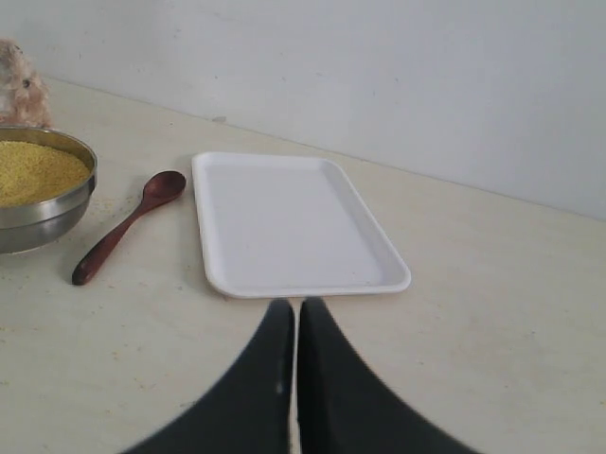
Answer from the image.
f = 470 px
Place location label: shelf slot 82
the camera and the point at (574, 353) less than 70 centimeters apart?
yes
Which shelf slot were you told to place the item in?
Shelf slot 82
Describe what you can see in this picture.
A white tray, a reddish-brown spoon and a metal bowl holding something yellow sit on a pale surface, with a pinkish-white object partly in view behind the bowl and black gripper fingers in the foreground.
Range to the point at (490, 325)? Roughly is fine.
43 centimeters
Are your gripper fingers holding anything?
No, the gripper fingers are empty.
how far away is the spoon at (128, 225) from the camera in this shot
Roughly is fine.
43 centimeters
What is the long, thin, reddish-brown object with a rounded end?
It is a spoon.
